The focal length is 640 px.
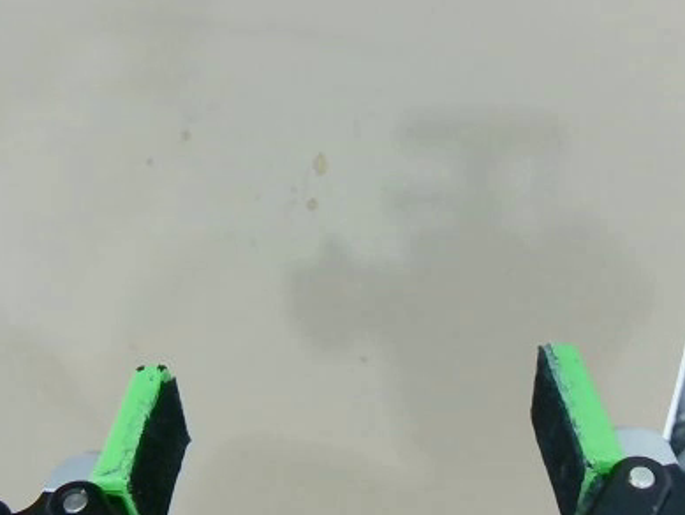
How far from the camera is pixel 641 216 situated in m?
0.335

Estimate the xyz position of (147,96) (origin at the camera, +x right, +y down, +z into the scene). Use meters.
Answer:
(-0.112, -0.091, 0.345)

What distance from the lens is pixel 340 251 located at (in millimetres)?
349

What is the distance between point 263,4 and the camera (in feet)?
1.095

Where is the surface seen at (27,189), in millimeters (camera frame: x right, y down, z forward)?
(-194, -40, 358)

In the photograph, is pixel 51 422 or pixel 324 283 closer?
pixel 324 283

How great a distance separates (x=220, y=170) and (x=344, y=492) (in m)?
0.204

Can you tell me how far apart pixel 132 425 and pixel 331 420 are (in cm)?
25.6

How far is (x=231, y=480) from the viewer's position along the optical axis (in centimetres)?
37.3

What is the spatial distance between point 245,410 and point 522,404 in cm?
16.1

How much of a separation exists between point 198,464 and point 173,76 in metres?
0.232

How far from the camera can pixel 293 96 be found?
340mm

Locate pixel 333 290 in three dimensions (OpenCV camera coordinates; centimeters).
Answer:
(-0.5, 1.8, 35.3)

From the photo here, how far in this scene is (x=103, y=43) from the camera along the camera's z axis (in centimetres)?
34.3

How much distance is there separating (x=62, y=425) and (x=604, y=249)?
0.350m

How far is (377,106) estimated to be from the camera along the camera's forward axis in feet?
1.106

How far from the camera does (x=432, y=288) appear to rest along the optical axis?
1.143 ft

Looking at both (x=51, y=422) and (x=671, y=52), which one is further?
(x=51, y=422)

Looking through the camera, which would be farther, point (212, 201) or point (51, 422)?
point (51, 422)

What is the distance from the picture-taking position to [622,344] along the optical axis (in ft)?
1.133

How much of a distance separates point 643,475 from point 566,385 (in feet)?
0.097
